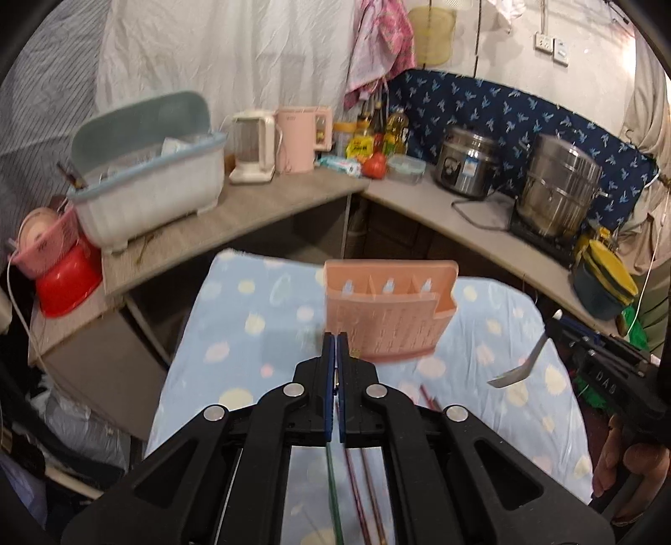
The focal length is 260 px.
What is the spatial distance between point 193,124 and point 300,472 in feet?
2.64

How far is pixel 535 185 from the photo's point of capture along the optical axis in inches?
24.07

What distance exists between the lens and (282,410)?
0.07 meters

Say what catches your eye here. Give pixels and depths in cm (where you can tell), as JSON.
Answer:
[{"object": "steel pot", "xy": [562, 193]}, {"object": "pink perforated utensil holder", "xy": [390, 310], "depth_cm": 30.7}, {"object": "red basin", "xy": [67, 285]}, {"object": "blue dotted tablecloth", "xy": [260, 319], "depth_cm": 42.4}, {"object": "white dish rack", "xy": [155, 185], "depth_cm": 43.2}, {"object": "rice cooker", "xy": [466, 168], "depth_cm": 82.3}]

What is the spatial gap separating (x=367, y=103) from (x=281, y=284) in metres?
1.10

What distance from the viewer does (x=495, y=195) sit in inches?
40.18

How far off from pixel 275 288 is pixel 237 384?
20.1 cm

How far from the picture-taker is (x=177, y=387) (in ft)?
1.00

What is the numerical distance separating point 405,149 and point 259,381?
111.5cm

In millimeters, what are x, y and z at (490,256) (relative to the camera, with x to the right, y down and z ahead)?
(424, -44, 619)

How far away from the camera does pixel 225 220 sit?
0.57 metres

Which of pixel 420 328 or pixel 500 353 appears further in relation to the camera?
pixel 500 353

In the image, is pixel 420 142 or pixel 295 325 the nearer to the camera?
pixel 295 325

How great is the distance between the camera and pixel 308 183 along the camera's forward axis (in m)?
0.78

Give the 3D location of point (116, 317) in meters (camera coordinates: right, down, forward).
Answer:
(-0.511, 0.105, 0.434)

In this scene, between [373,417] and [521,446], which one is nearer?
[373,417]

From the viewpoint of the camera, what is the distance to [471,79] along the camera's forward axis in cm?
81.4

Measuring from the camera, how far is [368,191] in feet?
2.75
